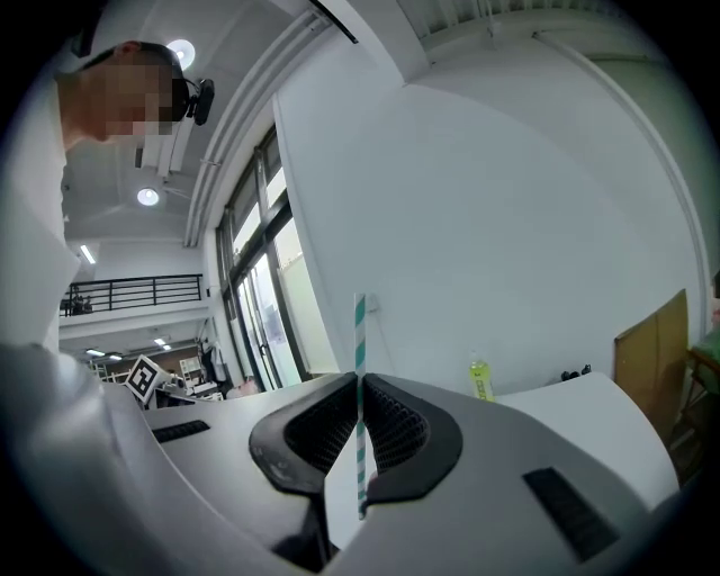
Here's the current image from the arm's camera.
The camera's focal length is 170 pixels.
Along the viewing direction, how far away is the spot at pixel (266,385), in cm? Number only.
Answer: 238.5
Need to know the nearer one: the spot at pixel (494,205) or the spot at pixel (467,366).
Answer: spot at pixel (494,205)
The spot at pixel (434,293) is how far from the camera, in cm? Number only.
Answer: 69.4
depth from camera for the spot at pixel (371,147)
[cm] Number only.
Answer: 79.6
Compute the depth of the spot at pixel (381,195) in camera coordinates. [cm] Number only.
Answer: 79.2
